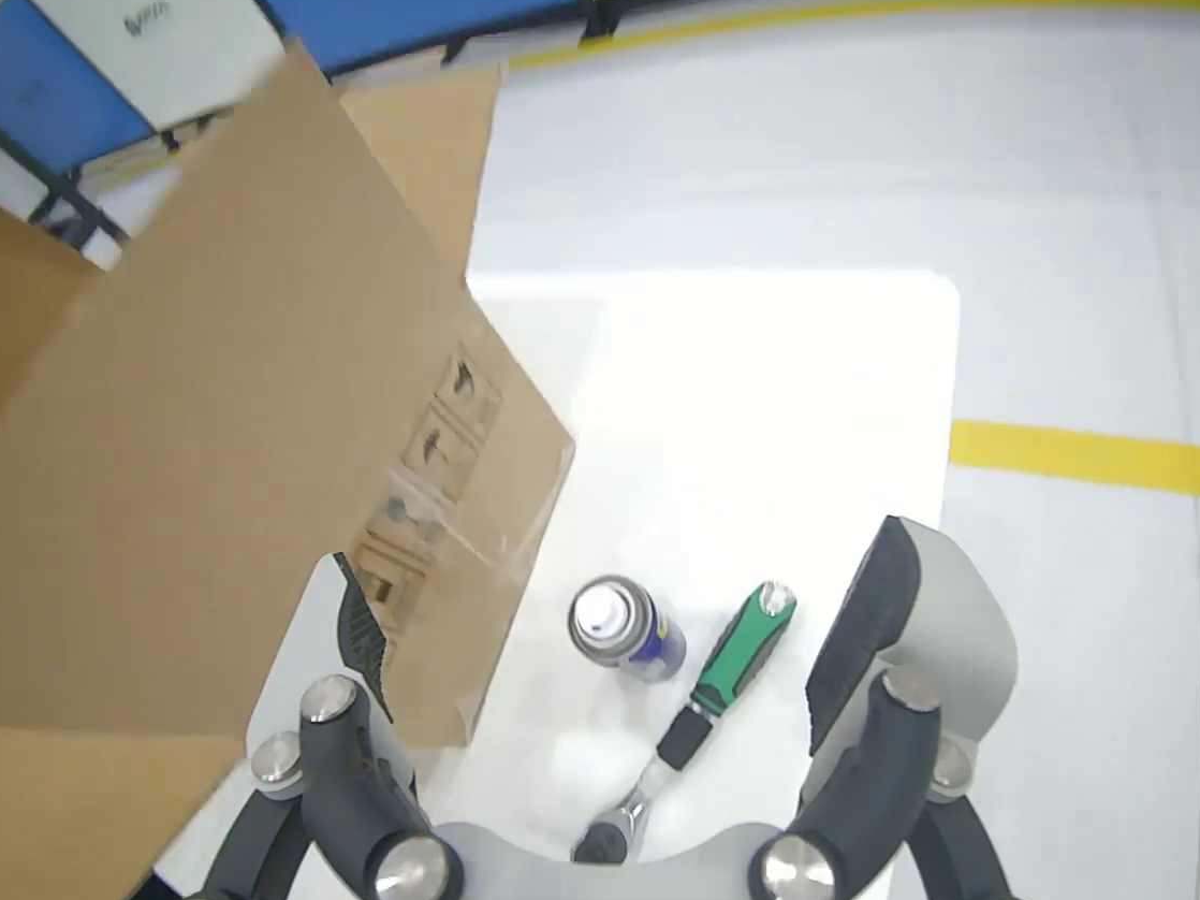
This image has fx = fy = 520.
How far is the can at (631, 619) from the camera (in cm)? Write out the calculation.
Real size: about 4.1 cm
Edges: (615, 667), (643, 588)
Apparent size = sqrt((643 - 615)^2 + (667 - 588)^2) = 84 px
Depth = focal length * real size / apparent size = 520 * 4.1 / 84 = 25.4 cm
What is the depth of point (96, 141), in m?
2.806
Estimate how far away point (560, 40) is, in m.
1.961
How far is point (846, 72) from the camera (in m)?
1.433
